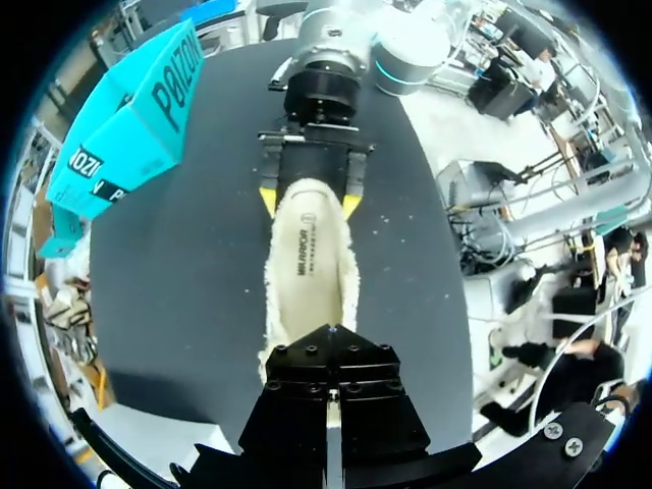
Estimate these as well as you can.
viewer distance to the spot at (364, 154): 22.9 centimetres.
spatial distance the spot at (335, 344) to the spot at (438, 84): 205.2 centimetres.
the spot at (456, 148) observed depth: 126.2 centimetres.
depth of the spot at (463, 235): 94.4 centimetres.
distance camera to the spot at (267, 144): 21.9 centimetres.
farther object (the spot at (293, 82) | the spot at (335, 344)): The spot at (293, 82).
